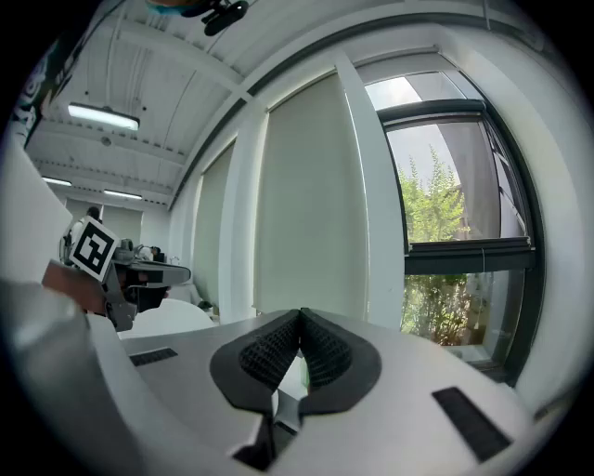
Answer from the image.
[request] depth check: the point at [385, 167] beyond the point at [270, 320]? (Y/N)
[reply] Y
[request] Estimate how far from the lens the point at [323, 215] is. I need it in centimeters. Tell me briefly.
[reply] Estimated at 71.8 centimetres.
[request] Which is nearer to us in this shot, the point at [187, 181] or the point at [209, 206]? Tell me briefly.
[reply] Should be the point at [209, 206].
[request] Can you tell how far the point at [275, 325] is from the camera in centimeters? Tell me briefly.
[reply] Looks like 7.7 centimetres.
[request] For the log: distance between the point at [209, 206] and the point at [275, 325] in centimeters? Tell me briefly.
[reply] Close to 221.4 centimetres.
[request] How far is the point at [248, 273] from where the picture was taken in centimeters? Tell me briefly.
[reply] 100.2 centimetres.
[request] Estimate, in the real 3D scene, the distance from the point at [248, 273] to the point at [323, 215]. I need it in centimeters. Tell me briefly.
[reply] About 69.7 centimetres, straight-line.
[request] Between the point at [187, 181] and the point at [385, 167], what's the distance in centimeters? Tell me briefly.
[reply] It's about 369.4 centimetres.
